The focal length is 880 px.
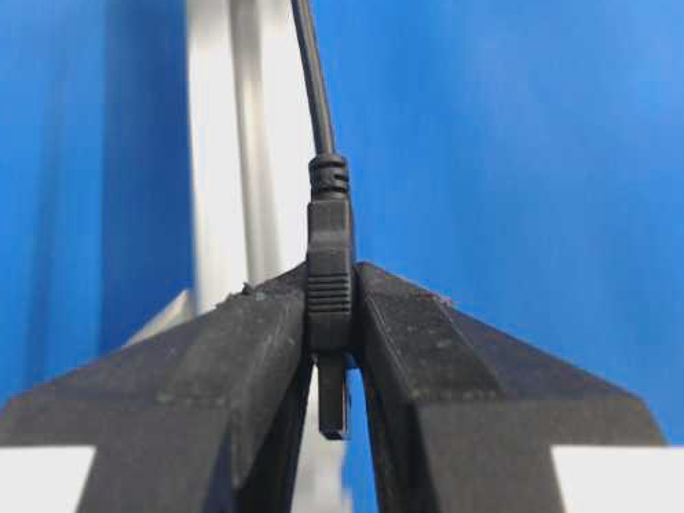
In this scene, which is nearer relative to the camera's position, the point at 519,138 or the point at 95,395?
the point at 95,395

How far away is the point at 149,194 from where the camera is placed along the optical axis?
234 millimetres

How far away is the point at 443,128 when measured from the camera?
26.5 cm

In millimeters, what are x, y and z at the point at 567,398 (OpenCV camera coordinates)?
(19, 12, 76)

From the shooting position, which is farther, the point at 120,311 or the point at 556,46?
the point at 556,46

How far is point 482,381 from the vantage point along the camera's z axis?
8.3 centimetres

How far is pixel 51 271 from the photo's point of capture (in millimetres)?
219

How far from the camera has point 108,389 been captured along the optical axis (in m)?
0.079

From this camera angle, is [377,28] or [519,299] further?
[377,28]

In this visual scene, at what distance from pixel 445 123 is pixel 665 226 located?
0.072 m

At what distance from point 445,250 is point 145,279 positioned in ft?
0.270

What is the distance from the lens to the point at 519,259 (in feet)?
0.814

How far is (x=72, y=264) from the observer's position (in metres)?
0.221

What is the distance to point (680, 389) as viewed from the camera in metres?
0.239

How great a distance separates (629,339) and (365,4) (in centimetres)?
13.3

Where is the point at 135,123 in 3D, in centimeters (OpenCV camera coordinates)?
(-5.8, -3.7, 24.4)

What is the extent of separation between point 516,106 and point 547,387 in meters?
0.206
